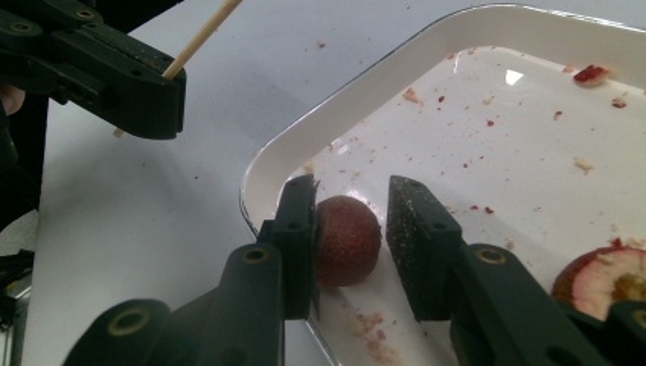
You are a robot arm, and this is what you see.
The white metal tray at [366, 92] lies at a distance from the cut fruit slice at [610, 279] of about 11.2 cm.
The image puts the surface at [587, 231] at a depth of 9.7 cm.
Measured from the camera, the closer of the white metal tray at [366, 92] and the cut fruit slice at [610, 279] is the cut fruit slice.
Seen from the camera, the surface at [413, 177] lies at a depth of 12.8 cm.
Seen from the camera, of the surface at [83, 131] and the surface at [584, 278] the further one is the surface at [83, 131].
The surface at [587, 231] and the surface at [287, 177] are 11.0 cm apart.
Measured from the camera, the surface at [224, 122] is 20.0 cm away.
